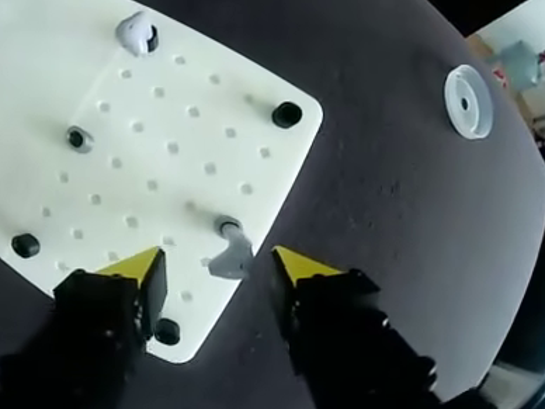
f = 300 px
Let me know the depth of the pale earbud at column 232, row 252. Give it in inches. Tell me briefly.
Roughly 4.4 inches from the viewpoint.
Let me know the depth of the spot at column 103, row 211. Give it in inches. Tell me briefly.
Roughly 4.9 inches from the viewpoint.
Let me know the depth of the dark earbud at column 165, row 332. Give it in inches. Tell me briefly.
Roughly 5.0 inches from the viewpoint.
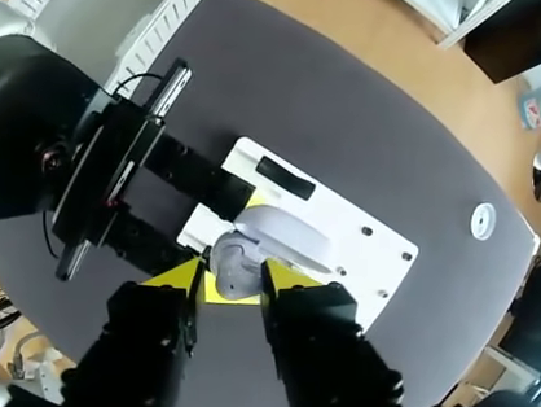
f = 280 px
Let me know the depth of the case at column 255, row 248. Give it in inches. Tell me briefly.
Roughly 4.6 inches from the viewpoint.
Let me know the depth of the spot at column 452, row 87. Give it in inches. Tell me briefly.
Roughly 44.7 inches from the viewpoint.
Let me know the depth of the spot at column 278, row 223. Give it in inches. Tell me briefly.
Roughly 4.3 inches from the viewpoint.
